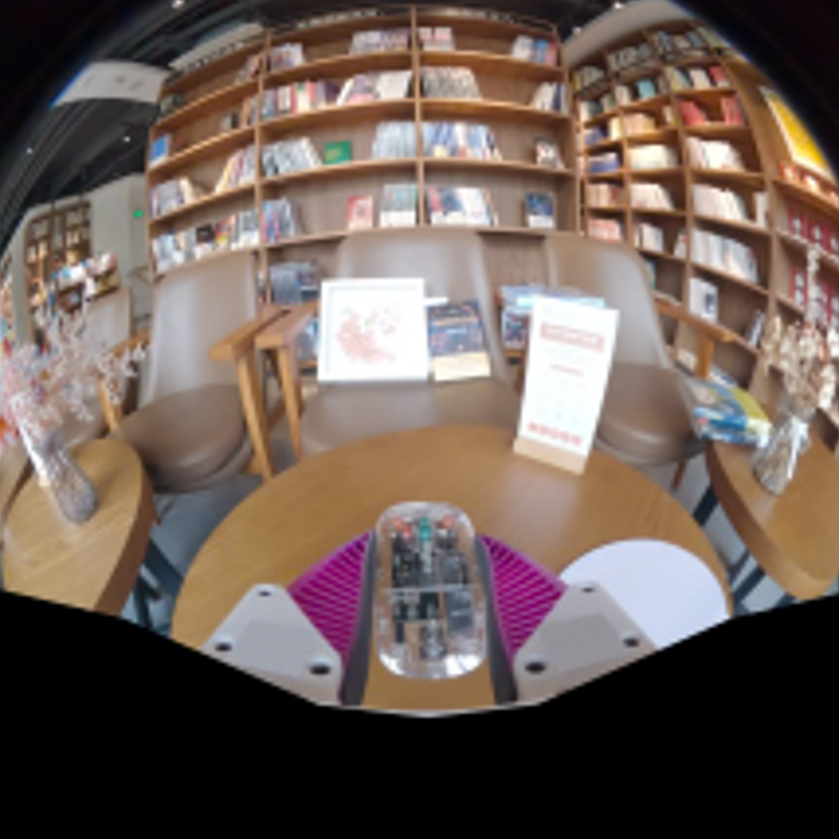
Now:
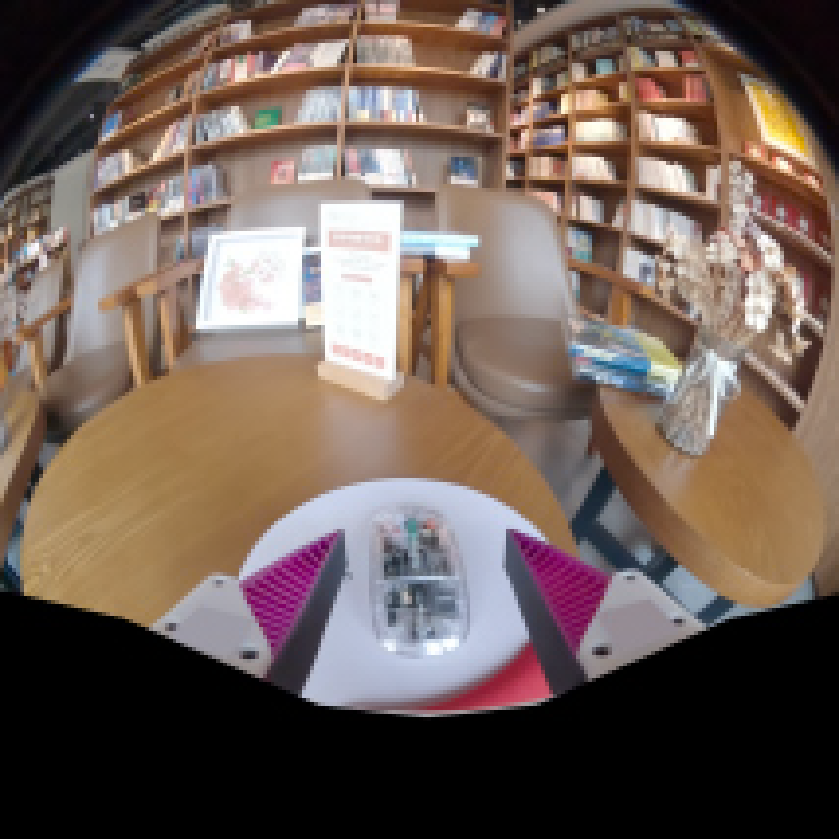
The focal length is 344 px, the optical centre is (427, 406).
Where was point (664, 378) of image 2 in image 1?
[756, 430]
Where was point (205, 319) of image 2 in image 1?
[327, 370]
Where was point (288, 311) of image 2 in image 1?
[415, 364]
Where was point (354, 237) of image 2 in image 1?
[568, 333]
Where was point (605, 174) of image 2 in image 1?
[663, 202]
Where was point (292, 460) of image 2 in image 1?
[533, 535]
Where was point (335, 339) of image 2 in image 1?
[532, 418]
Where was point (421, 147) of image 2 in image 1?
[495, 183]
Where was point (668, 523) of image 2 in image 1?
[764, 547]
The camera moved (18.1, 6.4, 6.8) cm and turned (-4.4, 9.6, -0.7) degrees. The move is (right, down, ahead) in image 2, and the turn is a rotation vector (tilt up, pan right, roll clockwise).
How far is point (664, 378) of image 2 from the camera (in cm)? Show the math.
Match in image 1: (756, 430)
Lens distortion: too large to triangulate
Estimated depth: about 46.4 cm
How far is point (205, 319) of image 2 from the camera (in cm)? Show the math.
Match in image 1: (327, 370)
Lens distortion: too large to triangulate
Estimated depth: about 75.5 cm
